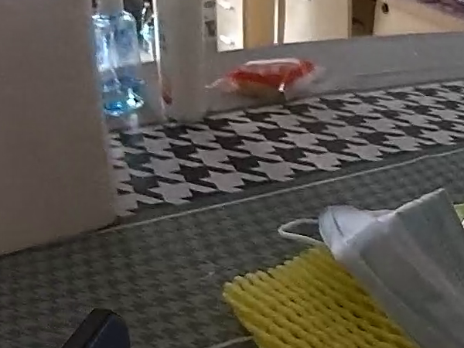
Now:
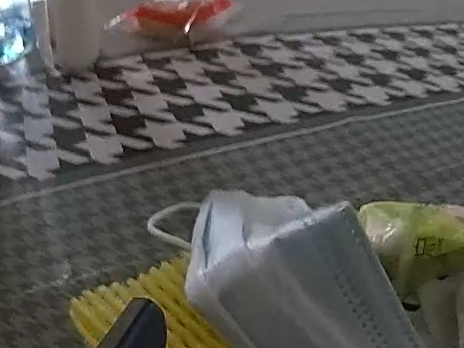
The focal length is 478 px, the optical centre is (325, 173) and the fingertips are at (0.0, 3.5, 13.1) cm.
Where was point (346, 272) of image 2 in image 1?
[445, 236]
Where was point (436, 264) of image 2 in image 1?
out of view
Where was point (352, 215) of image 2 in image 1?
[446, 198]
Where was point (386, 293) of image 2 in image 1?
out of view
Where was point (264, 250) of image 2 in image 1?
[391, 220]
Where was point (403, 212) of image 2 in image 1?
out of view
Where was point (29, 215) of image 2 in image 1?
[172, 230]
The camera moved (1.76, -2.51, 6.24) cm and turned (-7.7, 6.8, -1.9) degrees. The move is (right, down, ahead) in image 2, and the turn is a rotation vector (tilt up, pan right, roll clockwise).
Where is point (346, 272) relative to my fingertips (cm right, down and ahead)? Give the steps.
Match in image 1: (445, 236)
Lens distortion: small
Corrected for the turn = (445, 236) rotated by (7.7, -6.8, 1.9) degrees = (384, 174)
Disparity in y = 174 − 272 = -98 px
Pixels from centre = 174 − 173 = 1 px
Depth = (focal length × move down − pixels from centre × move ahead) / disparity = (478 × (-2.51) − 1 × 6.24) / (-98) = (-1199.78 − 6.24) / (-98) = -1206.02 / (-98) = 12.3 cm
Right of the camera = (x − centre x) × depth / focal length = (346 − 325) × 12.3 / 478 = 0.5 cm
Down from the camera = (y − centre y) × depth / focal length = (272 − 173) × 12.3 / 478 = 2.5 cm
Offset = (right, down, depth) − fingertips = (0.5, 2.5, 12.3) − (0.0, 3.5, 13.1) = (0.5, -1.0, -0.8) cm
Between the fingers? maybe
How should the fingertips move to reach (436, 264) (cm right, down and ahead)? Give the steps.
Match in image 1: out of view, so can't triangulate
Estimated depth ≈ 18.0 cm
Right of the camera = (x − centre x) × depth / focal length = (436 − 325) × 18.0 / 478 = 4.2 cm
Down from the camera = (y − centre y) × depth / focal length = (264 − 173) × 18.0 / 478 = 3.4 cm
Offset = (right, down, depth) − fingertips = (4.2, 3.4, 18.0) − (0.0, 3.5, 13.1) = (4.2, -0.1, 4.9) cm
Between the fingers? no
